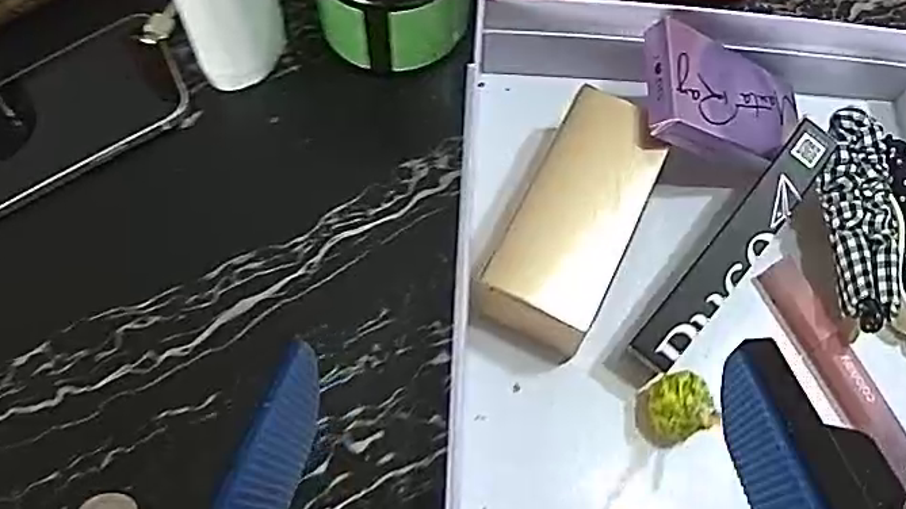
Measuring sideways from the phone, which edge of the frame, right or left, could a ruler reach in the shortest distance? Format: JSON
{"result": "left"}
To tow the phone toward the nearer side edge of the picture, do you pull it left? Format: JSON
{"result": "yes"}
